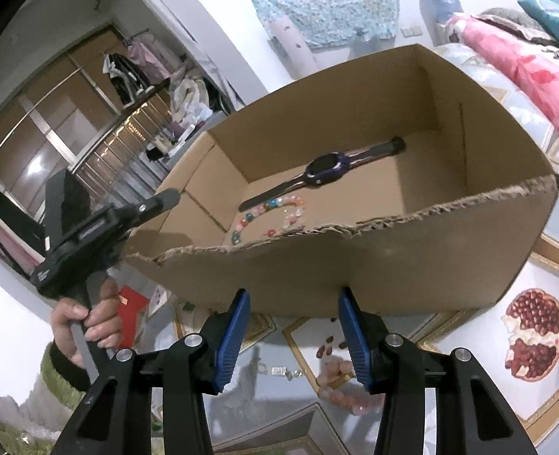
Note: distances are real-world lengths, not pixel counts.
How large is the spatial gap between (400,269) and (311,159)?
0.913ft

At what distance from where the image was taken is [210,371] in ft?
0.21

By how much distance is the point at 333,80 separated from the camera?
0.23 metres

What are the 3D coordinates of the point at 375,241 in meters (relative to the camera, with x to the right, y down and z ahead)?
(0.032, 0.005, 0.074)

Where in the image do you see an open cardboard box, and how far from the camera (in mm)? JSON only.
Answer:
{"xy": [404, 260], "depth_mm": 81}

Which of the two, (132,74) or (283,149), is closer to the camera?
(283,149)

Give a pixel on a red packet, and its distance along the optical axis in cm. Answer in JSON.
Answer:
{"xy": [130, 311], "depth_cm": 105.5}

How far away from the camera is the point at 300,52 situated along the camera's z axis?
162.7 centimetres

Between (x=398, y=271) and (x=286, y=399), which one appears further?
(x=286, y=399)

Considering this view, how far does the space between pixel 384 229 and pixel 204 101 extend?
2131 millimetres

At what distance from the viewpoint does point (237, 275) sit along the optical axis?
12.5 cm

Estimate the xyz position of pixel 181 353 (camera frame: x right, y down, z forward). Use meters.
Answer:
(-0.034, 0.042, 0.069)

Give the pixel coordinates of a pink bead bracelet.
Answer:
(341, 381)

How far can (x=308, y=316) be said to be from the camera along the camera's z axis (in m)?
0.18

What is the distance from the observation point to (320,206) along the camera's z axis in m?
0.28

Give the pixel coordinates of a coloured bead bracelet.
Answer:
[272, 215]

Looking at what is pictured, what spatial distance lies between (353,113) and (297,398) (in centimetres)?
30.5

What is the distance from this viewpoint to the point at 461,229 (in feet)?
0.19

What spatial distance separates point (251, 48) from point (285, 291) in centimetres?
208.1

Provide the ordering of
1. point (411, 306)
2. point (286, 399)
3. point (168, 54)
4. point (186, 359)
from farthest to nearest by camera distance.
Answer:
1. point (168, 54)
2. point (286, 399)
3. point (411, 306)
4. point (186, 359)

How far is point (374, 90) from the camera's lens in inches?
8.96

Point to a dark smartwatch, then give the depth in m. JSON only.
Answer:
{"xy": [326, 170], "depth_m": 0.281}
